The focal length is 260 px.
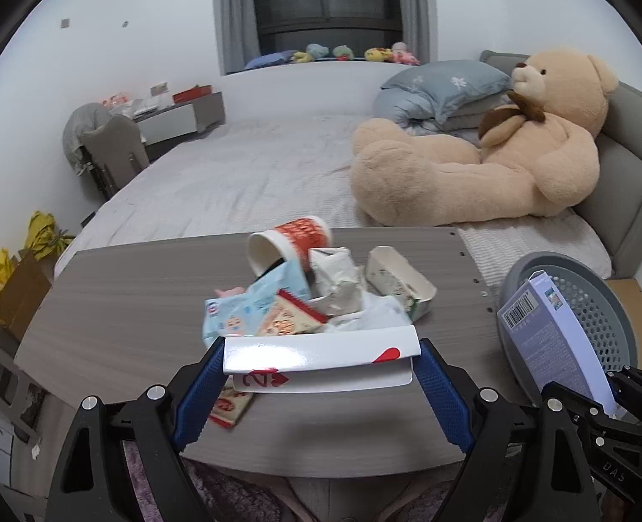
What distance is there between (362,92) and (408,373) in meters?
1.792

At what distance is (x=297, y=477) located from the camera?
14.8 centimetres

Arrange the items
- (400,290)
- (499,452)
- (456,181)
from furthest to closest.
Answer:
(456,181) > (400,290) > (499,452)

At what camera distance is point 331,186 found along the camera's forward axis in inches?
27.77

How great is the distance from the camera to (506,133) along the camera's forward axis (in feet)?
1.883

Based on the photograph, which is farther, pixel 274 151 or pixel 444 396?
pixel 274 151

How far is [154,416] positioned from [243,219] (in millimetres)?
577

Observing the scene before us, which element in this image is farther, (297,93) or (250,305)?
(297,93)

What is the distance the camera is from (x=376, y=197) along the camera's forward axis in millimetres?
451

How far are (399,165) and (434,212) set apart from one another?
0.418 feet

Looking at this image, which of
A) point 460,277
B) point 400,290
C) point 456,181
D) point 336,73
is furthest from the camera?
point 336,73

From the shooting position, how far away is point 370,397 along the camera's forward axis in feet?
0.637

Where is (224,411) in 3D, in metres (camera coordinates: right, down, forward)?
(-0.080, 0.123, 0.177)

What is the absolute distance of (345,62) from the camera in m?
1.322

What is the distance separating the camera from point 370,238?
0.354 metres

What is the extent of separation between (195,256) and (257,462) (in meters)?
0.287

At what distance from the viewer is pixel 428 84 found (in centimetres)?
87.6

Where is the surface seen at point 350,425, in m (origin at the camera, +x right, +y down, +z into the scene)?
(0.023, 0.131, 0.177)

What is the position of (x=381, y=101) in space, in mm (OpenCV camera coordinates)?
(311, -829, 1136)

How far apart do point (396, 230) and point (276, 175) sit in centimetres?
54.1

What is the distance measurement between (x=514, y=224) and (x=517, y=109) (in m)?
0.432

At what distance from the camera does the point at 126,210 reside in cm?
72.7
